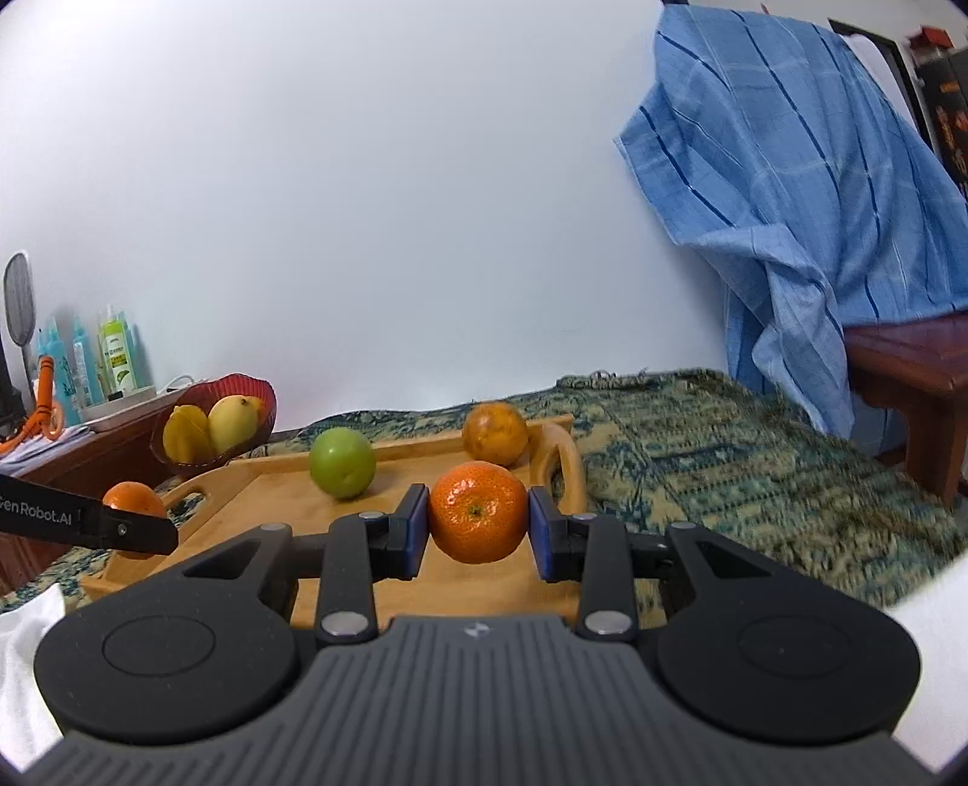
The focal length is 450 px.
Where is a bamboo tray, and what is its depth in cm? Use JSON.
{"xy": [250, 492], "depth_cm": 41.4}
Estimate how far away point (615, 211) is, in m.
0.699
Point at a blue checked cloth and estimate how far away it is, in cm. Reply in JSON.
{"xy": [768, 151], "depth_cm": 51.7}
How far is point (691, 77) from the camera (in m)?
0.545
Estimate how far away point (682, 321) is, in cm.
72.9
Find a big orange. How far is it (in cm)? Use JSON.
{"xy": [478, 503], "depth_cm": 13.0}
